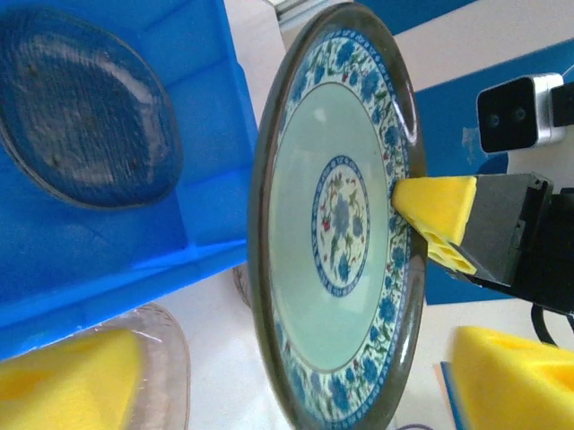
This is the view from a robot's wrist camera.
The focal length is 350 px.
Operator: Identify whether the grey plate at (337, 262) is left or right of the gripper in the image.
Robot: right
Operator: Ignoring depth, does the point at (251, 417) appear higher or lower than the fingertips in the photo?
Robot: lower
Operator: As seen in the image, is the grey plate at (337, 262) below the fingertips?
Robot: no
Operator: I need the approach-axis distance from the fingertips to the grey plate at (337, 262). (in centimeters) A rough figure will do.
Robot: 5cm
